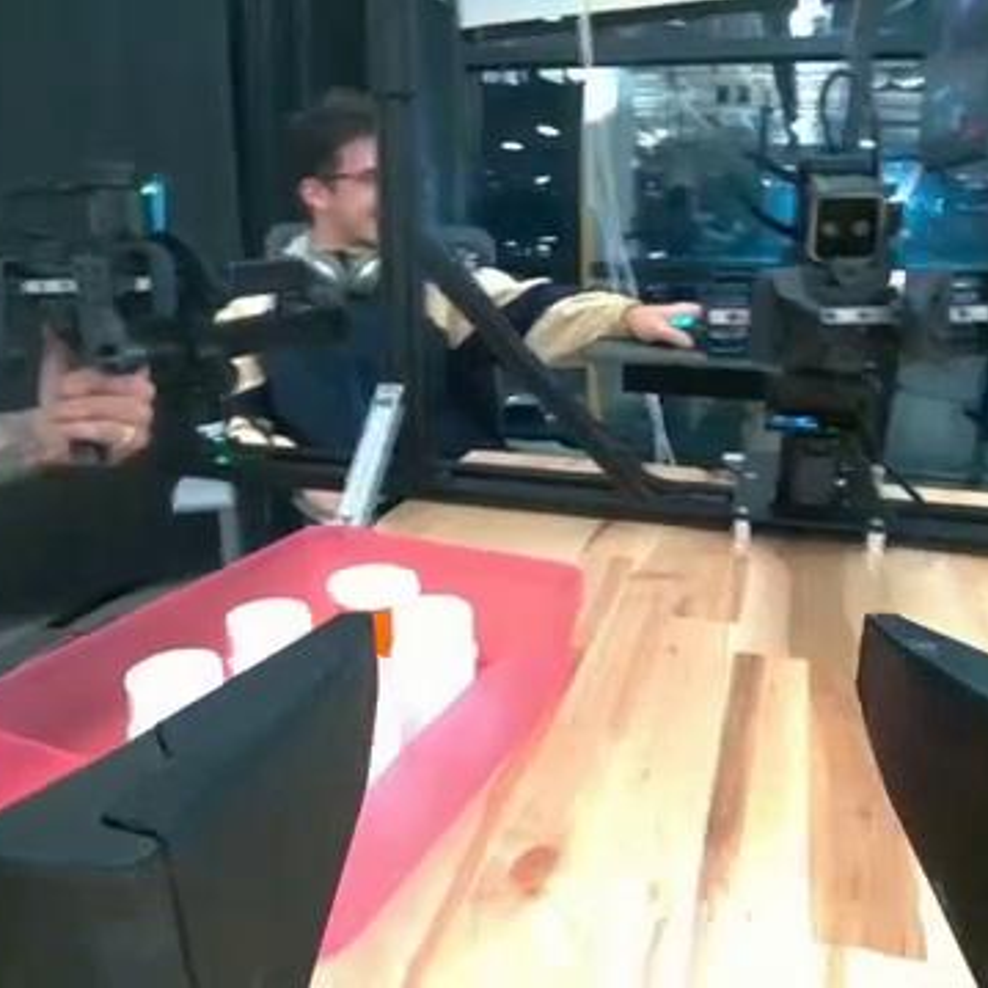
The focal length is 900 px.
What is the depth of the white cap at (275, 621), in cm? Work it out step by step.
Real size ≈ 3.9 cm
Edges: (230, 644), (306, 606)
Size in pixels = √((306 − 230)² + (644 − 606)²) = 85 px
Distance = focal length × real size ÷ size in pixels = 900 × 3.9 ÷ 85 = 41.3 cm
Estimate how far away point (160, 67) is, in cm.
214.1
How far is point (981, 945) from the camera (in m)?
0.08
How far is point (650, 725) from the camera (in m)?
0.48
